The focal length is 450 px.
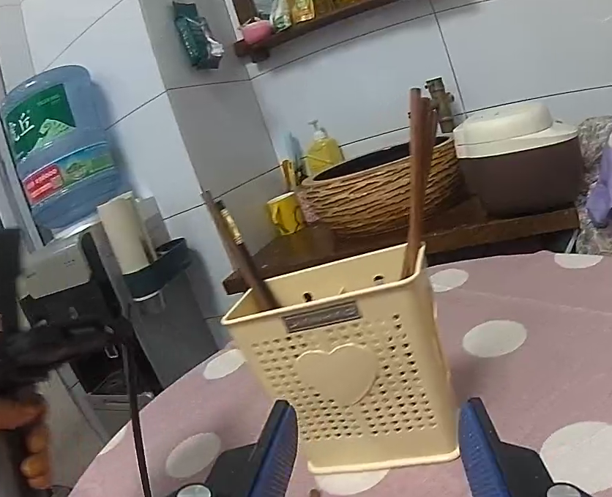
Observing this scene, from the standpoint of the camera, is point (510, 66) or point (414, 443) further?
point (510, 66)

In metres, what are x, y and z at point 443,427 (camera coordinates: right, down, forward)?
(0.096, 0.128, 0.294)

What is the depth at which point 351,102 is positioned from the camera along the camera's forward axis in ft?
4.13

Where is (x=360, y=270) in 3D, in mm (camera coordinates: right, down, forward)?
(41, 16, 336)

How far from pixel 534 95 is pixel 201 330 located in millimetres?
1108

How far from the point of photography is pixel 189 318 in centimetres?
117.3

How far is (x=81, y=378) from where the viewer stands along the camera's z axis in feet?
3.71

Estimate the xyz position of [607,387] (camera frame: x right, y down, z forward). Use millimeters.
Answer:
(241, 109, 291)

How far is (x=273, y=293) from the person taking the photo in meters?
0.36

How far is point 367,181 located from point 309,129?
20.79 inches

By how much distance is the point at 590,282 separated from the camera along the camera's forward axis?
449 mm

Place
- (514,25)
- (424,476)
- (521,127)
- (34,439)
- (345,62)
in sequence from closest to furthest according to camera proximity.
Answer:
1. (34,439)
2. (424,476)
3. (521,127)
4. (514,25)
5. (345,62)

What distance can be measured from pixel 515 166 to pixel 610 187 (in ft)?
0.59

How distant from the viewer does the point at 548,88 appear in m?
1.03

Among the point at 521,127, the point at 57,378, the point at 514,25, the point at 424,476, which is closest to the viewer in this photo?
the point at 424,476

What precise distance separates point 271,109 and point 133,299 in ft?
2.35

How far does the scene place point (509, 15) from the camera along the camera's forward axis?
0.99m

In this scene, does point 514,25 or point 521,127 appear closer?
point 521,127

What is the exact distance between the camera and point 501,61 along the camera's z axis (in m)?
1.05

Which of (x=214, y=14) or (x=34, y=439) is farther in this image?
(x=214, y=14)

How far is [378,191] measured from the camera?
878mm

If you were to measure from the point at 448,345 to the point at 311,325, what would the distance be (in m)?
0.23

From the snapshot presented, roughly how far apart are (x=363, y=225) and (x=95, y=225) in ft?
1.96
